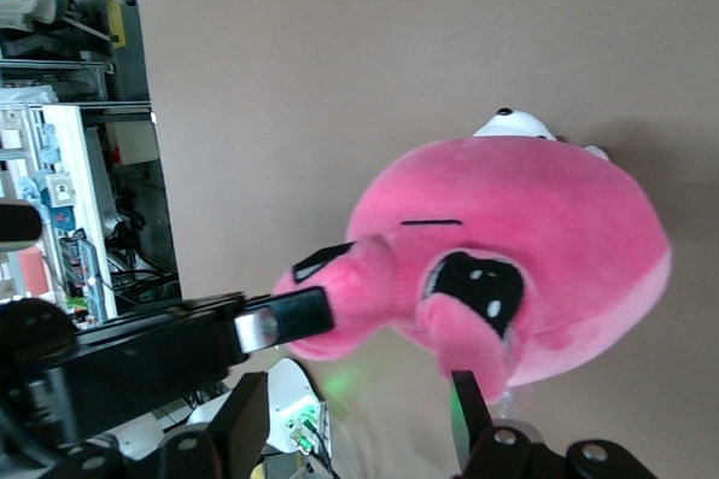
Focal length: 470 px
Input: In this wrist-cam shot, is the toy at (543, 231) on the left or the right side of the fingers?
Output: Right.
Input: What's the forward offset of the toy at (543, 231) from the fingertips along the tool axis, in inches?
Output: 1.4 inches.
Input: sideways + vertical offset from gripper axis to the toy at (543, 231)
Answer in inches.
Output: 3.0 inches right, 2.0 inches up.
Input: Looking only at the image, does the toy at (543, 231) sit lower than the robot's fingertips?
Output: No.
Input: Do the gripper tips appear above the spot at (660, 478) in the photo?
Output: Yes.
